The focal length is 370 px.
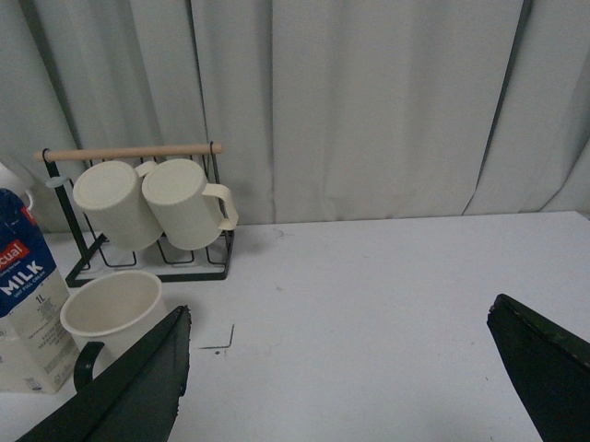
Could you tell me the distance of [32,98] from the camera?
49.4 centimetres

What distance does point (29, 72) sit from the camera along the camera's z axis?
47.7 cm

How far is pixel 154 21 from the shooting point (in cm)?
43.8

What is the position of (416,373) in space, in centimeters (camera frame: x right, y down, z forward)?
(12.8, 15.6, 38.5)

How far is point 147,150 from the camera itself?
0.495 meters

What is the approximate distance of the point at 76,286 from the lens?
1.718 ft

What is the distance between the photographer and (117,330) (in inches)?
12.89

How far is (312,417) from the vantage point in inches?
13.62

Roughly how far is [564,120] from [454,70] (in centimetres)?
20.7

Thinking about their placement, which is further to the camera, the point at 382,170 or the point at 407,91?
the point at 382,170

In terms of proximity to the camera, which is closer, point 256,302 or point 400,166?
point 256,302

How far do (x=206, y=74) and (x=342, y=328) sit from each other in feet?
1.206

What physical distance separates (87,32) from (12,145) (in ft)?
0.723

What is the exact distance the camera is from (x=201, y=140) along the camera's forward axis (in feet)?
1.758

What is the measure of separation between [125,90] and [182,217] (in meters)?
0.207

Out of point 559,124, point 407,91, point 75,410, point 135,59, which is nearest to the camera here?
point 75,410

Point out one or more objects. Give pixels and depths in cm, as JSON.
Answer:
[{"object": "milk", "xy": [28, 305], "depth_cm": 33.5}, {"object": "cup", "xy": [115, 316], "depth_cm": 41.6}]

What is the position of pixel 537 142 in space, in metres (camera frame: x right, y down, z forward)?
(0.377, -0.130, 0.565)
